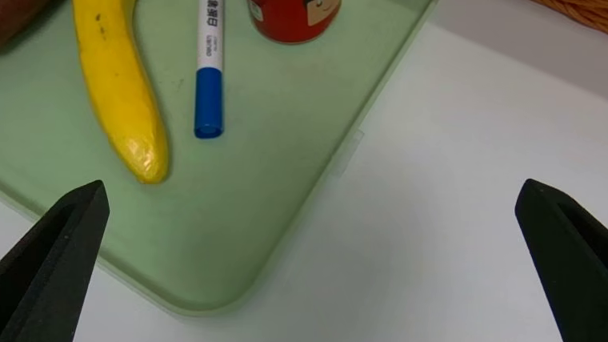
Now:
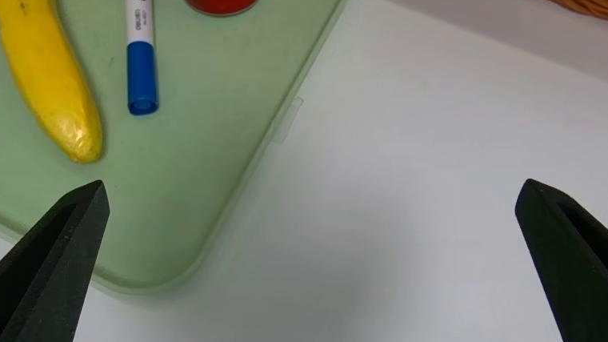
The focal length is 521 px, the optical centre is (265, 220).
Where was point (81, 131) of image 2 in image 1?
[149, 155]
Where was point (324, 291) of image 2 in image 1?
[372, 329]
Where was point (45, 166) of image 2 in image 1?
[115, 186]
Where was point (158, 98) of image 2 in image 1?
[223, 124]
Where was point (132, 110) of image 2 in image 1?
[197, 134]
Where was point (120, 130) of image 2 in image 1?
[185, 153]
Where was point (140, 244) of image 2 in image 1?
[198, 267]
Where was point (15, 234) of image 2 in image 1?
hidden
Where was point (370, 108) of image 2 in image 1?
[431, 146]
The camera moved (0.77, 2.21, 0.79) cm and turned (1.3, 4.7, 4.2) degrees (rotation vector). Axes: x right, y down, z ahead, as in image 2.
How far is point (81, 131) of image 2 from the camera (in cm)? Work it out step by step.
Same point in image 1: (149, 155)
Lens distortion: small
With the camera's turn undone = (149, 155) rotated by (-1.3, -4.7, -4.2) degrees = (99, 176)
Parallax in y = 176 - 131 = 45 px
Pixels from centre = 176 - 220 = -44 px
Depth = (focal length × move down - pixels from centre × move ahead) / parallax = (521 × 2.21 - (-44) × 0.79) / 45 = (1151.41 - (-34.76)) / 45 = 1186.17 / 45 = 26.4 cm
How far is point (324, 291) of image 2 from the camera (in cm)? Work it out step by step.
Same point in image 1: (372, 329)
Lens distortion: small
With the camera's turn undone = (372, 329) rotated by (-1.3, -4.7, -4.2) degrees = (337, 333)
Parallax in y = 333 - 291 = 42 px
Pixels from centre = 333 - 220 = 113 px
Depth = (focal length × move down - pixels from centre × move ahead) / parallax = (521 × 2.21 - 113 × 0.79) / 42 = (1151.41 - 89.27) / 42 = 1062.14 / 42 = 25.3 cm
